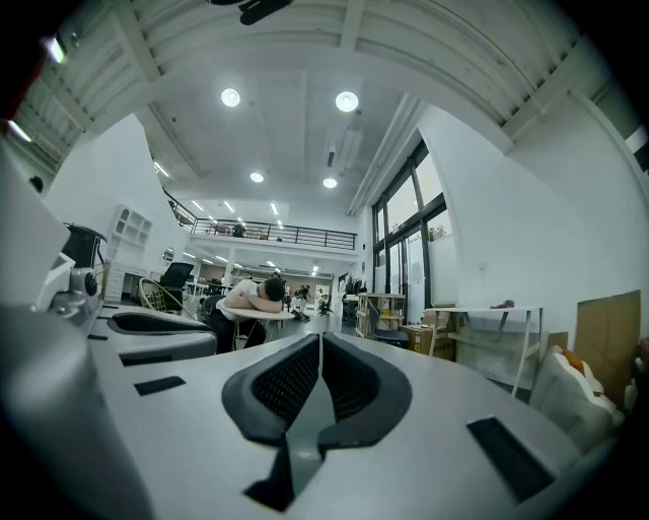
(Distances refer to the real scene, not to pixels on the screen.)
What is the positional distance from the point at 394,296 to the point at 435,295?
1170mm

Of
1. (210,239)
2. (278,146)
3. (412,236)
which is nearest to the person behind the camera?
(412,236)

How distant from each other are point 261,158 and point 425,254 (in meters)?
5.916

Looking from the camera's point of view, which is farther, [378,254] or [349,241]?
[349,241]

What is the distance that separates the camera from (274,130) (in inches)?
148.26

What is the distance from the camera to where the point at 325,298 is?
236.57 inches

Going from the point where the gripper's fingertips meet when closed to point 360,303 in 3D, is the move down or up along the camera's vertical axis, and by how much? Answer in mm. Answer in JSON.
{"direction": "down", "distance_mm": 661}

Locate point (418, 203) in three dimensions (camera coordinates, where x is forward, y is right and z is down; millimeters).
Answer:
(2988, 2098, -1185)

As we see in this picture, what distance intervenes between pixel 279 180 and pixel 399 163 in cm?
451.6

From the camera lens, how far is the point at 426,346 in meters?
1.373

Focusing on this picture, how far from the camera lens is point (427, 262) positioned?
269.6 cm

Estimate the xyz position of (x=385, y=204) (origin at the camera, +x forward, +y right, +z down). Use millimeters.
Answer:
(4579, 1990, -1681)

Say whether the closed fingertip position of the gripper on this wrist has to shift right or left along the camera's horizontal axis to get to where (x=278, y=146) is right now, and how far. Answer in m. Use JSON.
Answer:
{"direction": "left", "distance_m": 1.506}

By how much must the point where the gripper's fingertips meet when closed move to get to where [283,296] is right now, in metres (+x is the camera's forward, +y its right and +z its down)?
(0.993, -0.295, 0.238)

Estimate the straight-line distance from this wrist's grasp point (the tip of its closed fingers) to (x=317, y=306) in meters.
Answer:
6.121

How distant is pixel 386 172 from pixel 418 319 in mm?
3874

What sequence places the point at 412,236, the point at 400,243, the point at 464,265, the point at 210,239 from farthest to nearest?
the point at 210,239
the point at 400,243
the point at 412,236
the point at 464,265

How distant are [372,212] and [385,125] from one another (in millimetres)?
2940

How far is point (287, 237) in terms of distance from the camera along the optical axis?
6.027m

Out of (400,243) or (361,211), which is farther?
(361,211)

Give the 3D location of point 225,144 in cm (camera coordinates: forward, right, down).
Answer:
(406.3, -341.4, -389.9)

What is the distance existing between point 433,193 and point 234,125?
226.92 inches

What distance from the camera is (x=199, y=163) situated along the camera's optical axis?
4613 millimetres

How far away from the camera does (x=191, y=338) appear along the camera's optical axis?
86mm

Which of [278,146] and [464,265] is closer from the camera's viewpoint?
[464,265]

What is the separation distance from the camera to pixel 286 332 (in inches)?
109.12

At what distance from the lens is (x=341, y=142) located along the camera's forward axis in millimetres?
3856
